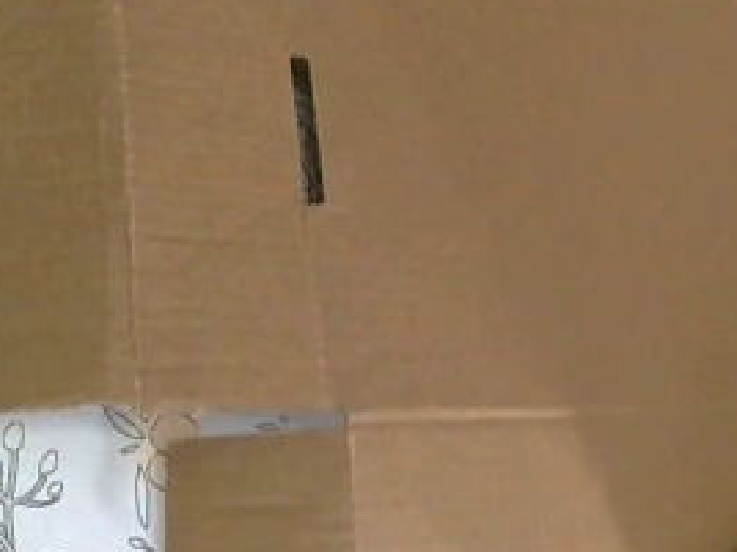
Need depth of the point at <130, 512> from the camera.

~228 mm.

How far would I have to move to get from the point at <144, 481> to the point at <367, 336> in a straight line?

~58 mm.

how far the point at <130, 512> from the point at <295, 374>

~44 mm.

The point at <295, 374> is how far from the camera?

~237 mm.

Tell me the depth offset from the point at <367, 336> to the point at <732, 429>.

~41 mm.

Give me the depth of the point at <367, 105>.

~269 mm.

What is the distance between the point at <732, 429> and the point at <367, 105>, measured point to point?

~133 mm.

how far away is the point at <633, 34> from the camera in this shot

~323 mm.

